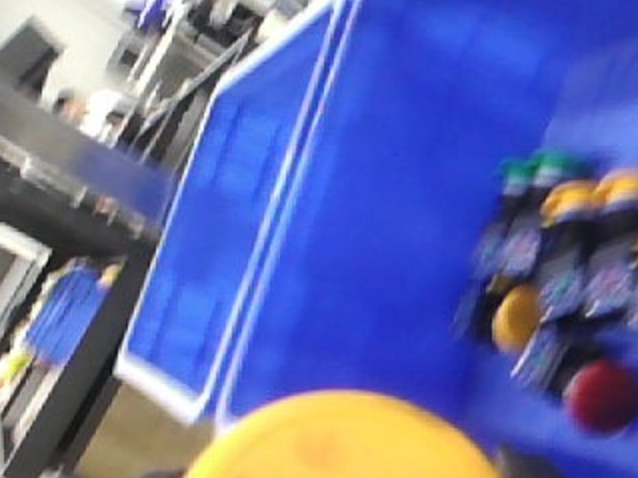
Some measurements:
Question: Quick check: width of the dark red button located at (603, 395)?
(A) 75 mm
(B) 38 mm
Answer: (B)

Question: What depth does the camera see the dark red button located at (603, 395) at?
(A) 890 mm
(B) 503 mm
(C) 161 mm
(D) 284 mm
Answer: (B)

